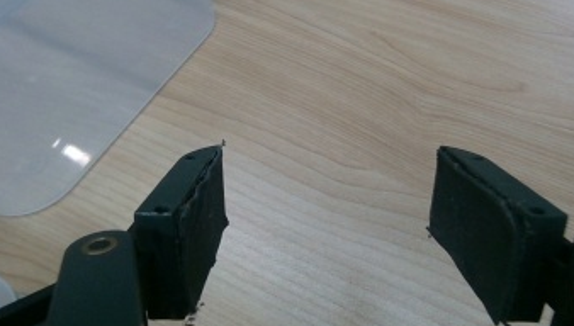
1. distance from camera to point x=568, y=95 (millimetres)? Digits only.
212
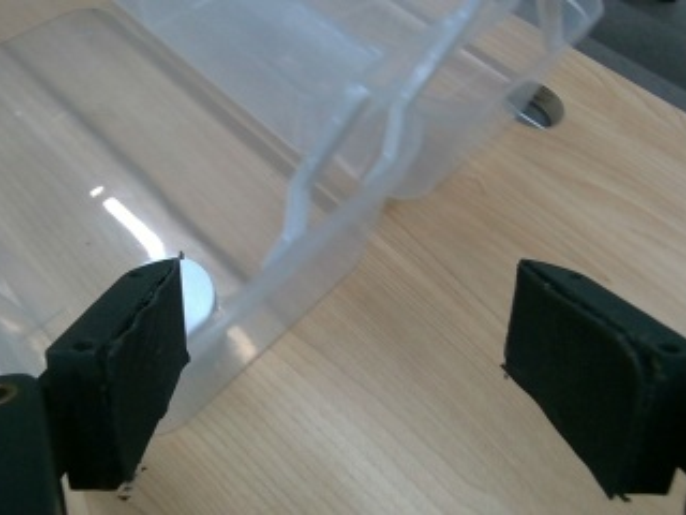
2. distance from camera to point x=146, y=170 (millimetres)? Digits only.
290
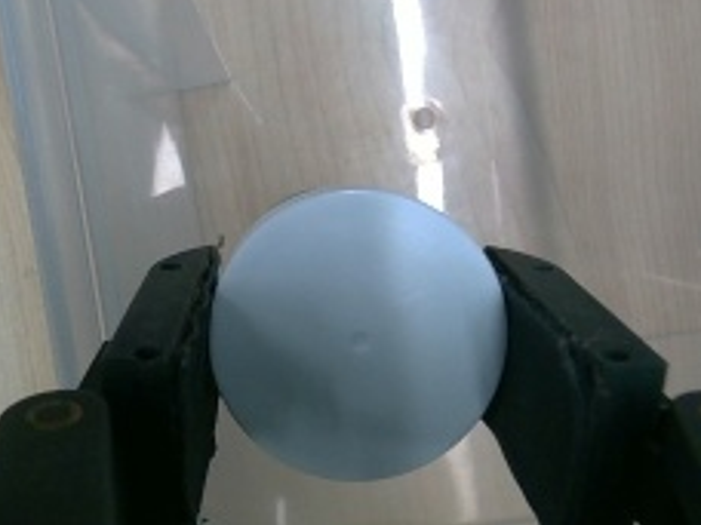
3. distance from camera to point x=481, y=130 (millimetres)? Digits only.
193
